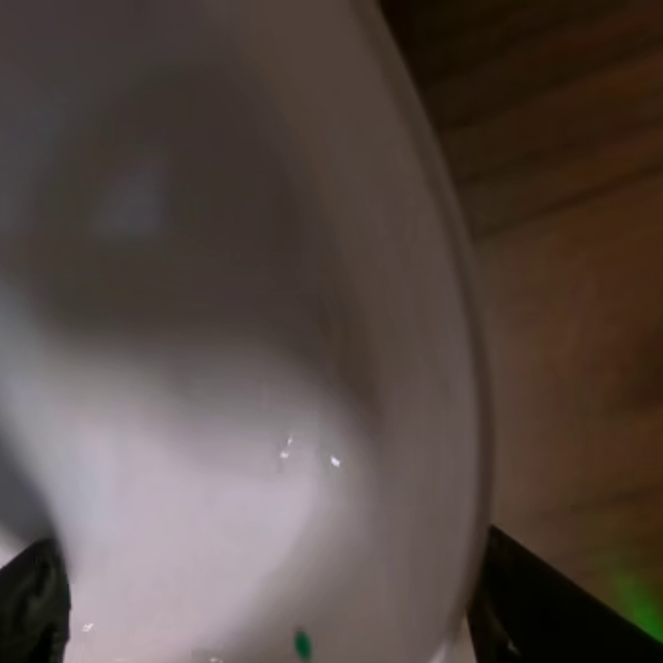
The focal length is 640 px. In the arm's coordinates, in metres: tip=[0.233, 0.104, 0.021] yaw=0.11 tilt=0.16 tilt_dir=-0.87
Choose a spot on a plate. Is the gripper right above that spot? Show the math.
Plate: at (117, 296)
Spot straight below the gripper: (237, 485)
Error right in the picture ≈ -0.017 m
Error up in the picture ≈ 0.035 m
Picture right, in the arm's axes = (cos(yaw), sin(yaw)) = (cos(0.11), sin(0.11)) = (0.994, 0.110)
Picture up, in the arm's axes = (-sin(yaw), cos(yaw)) = (-0.110, 0.994)
Move = error right · picture right + error up · picture up = -0.017 · (0.994, 0.110) + 0.035 · (-0.110, 0.994) = (-0.021, 0.033) m
Goal = tip + move = (0.233, 0.104) + (-0.021, 0.033) = (0.212, 0.137) m
Length of the move = √((-0.021)² + 0.033²) = 0.039 m
Lined up (within 0.02 m)? 0.039 ≥ 0.02, so no
